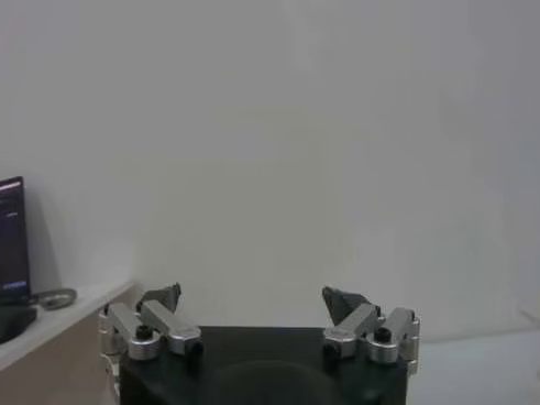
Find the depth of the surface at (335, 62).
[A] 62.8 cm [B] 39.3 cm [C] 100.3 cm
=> [A]
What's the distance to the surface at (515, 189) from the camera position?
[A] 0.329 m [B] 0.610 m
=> [B]
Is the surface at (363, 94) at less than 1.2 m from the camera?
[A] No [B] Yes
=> [B]
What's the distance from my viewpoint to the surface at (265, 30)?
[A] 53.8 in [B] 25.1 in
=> [B]
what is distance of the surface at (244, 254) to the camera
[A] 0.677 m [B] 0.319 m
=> [A]
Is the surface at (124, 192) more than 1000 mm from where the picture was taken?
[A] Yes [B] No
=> [B]
